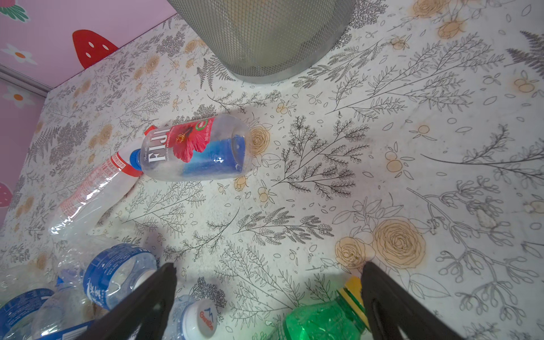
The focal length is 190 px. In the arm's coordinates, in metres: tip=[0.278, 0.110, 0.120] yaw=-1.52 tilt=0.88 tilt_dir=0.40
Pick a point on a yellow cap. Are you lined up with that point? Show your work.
Yellow cap: pixel (350, 293)
Going straight down, the gripper lands at: (312, 258)
Error right in the image ≈ 0.034 m
Error up in the image ≈ -0.020 m
Image right, in the arm's axes = (cos(yaw), sin(yaw)) = (cos(-1.52), sin(-1.52)) = (0.051, -0.999)
Image up, in the arm's axes = (-sin(yaw), cos(yaw)) = (0.999, 0.051)
Move = error right · image right + error up · image up = 0.034 · (0.051, -0.999) + (-0.020) · (0.999, 0.051) = (-0.018, -0.035) m
New position = tip + move = (0.278, 0.110) + (-0.018, -0.035) = (0.260, 0.075) m
Distance to move = √((-0.018)² + (-0.035)²) = 0.039 m
Lined up (within 0.02 m)? 0.039 ≥ 0.02, so no
